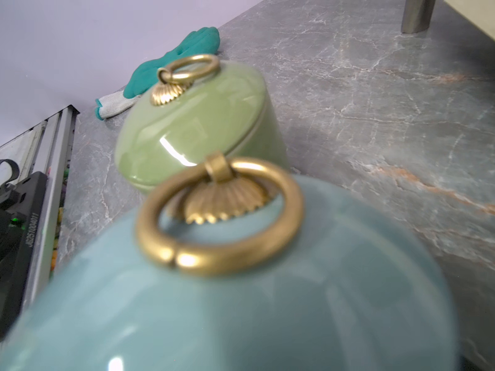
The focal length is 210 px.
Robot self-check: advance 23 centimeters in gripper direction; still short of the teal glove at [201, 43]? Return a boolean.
true
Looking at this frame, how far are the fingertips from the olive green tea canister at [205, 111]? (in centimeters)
8.0 centimeters
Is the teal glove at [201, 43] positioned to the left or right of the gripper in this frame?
left
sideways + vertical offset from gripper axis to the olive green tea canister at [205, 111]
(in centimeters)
left: 2.3 centimeters, then up: 7.4 centimeters
